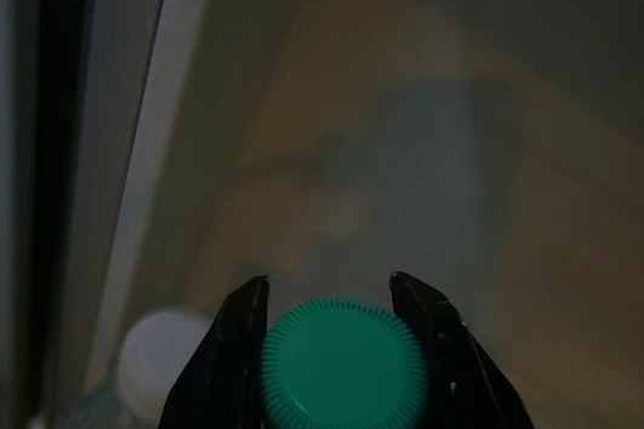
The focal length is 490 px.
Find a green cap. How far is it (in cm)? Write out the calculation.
Pixel: (344, 368)
Edge pixels: (262, 389), (426, 389)
Size in the image = 426 - 262 = 164 px
Real size: about 2.6 cm
Distance from the camera = focal length * real size / size in the image = 490 * 2.6 / 164 = 7.8 cm
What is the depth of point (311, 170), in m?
0.226
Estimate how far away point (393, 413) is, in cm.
7.4
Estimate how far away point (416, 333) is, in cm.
9.0
